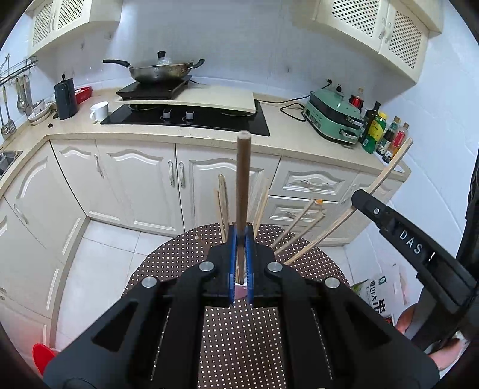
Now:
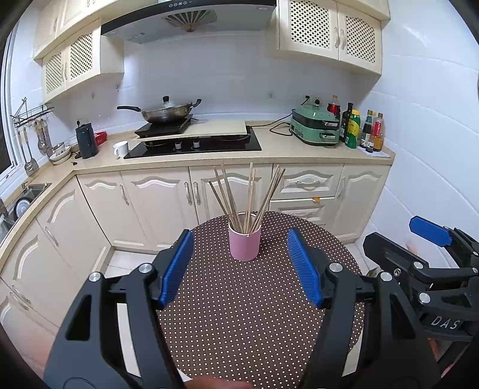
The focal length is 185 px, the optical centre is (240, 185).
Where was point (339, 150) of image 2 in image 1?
[356, 153]
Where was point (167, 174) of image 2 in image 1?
[149, 148]
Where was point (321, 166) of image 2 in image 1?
[334, 169]
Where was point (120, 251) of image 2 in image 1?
[95, 222]
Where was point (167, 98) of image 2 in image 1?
[163, 53]
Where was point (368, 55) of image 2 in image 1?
[409, 59]
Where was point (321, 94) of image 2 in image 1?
[345, 82]
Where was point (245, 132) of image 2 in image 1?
[251, 109]
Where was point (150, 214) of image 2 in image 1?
[127, 190]
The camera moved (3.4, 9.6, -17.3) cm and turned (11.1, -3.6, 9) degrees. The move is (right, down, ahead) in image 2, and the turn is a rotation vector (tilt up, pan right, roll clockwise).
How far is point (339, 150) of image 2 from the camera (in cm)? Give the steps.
Same point in image 1: (356, 153)
Lens distortion: too large to triangulate
Estimated depth: about 91.8 cm
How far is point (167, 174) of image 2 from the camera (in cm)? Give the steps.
Same point in image 1: (149, 148)
Lens distortion: too large to triangulate
Estimated depth: about 85.1 cm
